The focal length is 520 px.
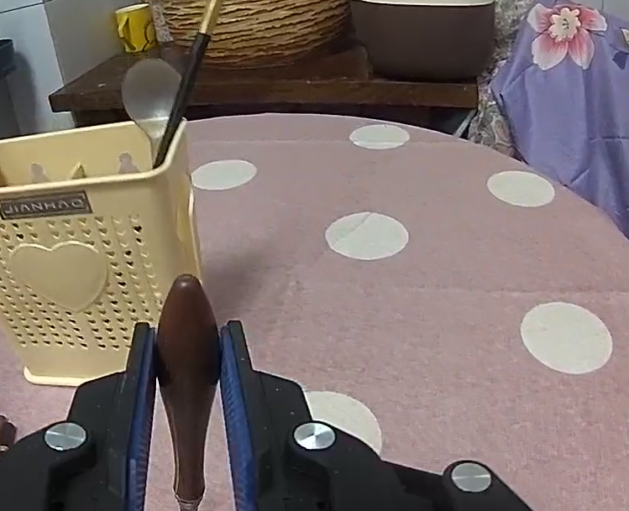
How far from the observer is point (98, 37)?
40.40 inches

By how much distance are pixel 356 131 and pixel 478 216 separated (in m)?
0.219

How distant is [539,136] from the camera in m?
0.708

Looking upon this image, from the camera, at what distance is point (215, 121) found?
26.67 inches

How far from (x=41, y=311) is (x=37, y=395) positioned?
7.4cm

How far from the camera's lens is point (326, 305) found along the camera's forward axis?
377 mm

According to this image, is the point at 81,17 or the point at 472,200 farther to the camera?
the point at 81,17

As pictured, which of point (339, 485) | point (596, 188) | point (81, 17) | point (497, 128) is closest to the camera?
point (339, 485)

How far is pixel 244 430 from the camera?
8.3 centimetres

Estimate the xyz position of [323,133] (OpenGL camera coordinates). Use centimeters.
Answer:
(1.4, 14.7, -62.0)

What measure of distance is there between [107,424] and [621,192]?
79.7cm

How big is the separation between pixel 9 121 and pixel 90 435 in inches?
45.37

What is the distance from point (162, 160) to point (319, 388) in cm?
16.6

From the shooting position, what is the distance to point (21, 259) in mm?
245

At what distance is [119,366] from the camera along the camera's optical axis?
11.98 inches

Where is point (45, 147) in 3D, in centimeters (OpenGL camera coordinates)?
(-16.1, 6.5, -27.7)

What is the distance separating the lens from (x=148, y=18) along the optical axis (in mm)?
1067

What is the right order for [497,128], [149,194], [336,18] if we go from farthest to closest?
[336,18]
[497,128]
[149,194]

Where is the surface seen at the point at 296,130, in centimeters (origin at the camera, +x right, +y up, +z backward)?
(-1.9, 15.5, -63.2)

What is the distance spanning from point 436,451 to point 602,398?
0.390 feet

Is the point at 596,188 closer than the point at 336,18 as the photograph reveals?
Yes

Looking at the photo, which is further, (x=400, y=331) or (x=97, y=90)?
(x=97, y=90)

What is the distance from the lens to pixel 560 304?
14.17 inches
